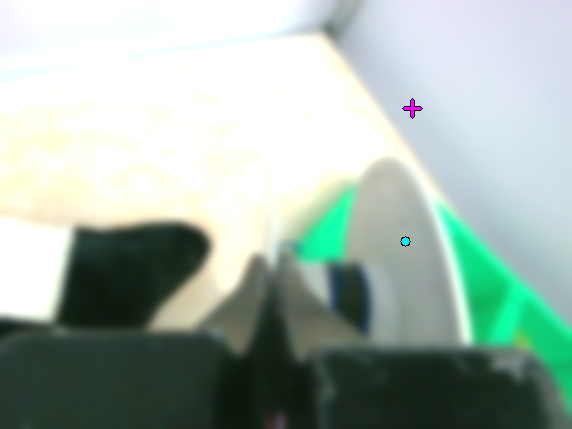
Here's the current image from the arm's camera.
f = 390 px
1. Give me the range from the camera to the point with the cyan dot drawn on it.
0.180 m
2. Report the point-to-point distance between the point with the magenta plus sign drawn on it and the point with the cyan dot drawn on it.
0.585 m
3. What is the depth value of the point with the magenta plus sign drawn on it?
0.700 m
